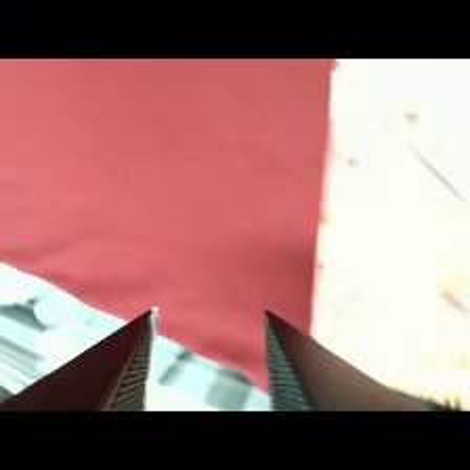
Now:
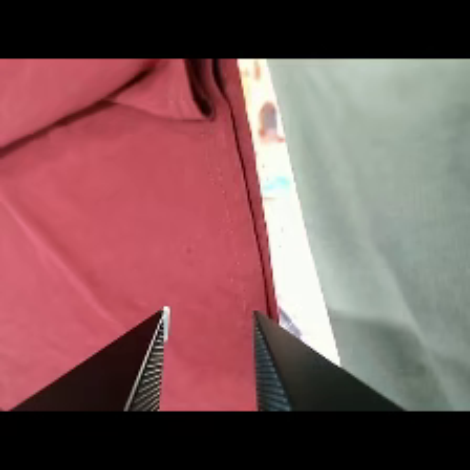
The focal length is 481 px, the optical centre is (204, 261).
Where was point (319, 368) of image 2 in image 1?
on the gripper
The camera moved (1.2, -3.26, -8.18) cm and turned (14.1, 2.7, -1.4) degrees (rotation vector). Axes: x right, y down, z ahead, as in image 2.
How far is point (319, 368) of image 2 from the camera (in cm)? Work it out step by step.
Same point in image 1: it moves with the camera, so can't triangulate
Depth by eye ≈ 11.9 cm
